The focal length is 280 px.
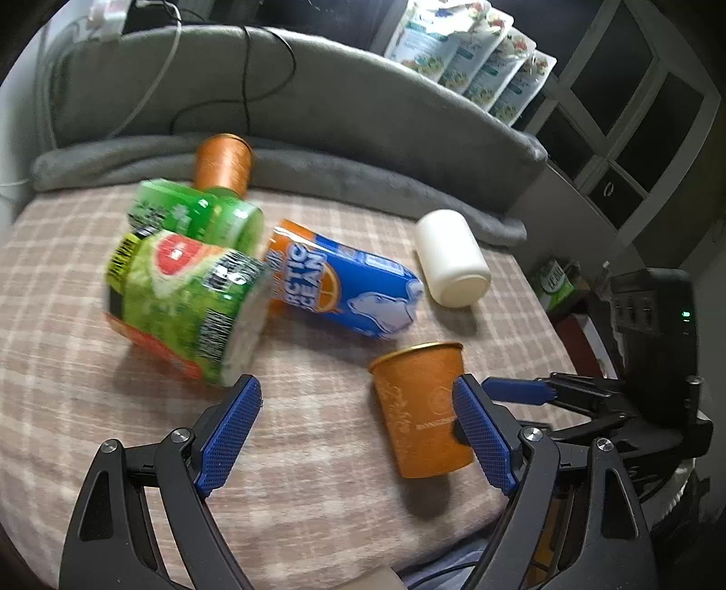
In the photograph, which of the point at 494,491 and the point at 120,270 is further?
the point at 494,491

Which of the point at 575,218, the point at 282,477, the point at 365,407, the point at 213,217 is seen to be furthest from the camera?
the point at 575,218

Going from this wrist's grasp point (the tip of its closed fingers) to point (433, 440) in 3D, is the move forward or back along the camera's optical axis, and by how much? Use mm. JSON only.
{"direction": "forward", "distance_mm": 26}

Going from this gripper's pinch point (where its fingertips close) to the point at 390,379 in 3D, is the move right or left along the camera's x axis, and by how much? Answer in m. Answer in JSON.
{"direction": "right", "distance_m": 0.022}

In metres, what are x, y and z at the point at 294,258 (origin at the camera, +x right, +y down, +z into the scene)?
(-0.046, -0.032, 0.198)

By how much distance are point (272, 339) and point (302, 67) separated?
1.024 ft

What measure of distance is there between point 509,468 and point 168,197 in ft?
0.892

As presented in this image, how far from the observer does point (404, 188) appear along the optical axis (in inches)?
14.77

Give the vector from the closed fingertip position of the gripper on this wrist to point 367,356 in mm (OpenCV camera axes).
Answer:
(9, 14, 111)

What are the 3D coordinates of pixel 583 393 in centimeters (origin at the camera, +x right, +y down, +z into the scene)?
(16.1, 6.6, 14.3)

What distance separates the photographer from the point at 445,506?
0.572 ft

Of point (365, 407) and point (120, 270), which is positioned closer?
point (120, 270)

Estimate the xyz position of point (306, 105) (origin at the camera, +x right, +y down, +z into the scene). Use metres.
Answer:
(-0.065, -0.250, 0.287)

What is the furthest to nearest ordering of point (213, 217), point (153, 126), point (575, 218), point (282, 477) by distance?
point (575, 218) → point (153, 126) → point (213, 217) → point (282, 477)

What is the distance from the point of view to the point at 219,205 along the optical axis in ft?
0.628

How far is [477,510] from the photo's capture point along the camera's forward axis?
178 millimetres

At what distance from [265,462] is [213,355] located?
86mm

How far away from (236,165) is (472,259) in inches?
10.55

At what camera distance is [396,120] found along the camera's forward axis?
1.068 feet

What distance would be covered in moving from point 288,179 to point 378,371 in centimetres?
26.6

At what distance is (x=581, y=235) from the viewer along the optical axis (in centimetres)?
60.2

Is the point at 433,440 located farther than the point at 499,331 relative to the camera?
No

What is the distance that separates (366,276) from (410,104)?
27.6cm

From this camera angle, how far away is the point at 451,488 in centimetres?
18.7

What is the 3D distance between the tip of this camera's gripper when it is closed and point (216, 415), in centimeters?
6.9

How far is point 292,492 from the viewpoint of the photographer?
0.150 m

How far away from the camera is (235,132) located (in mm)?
292
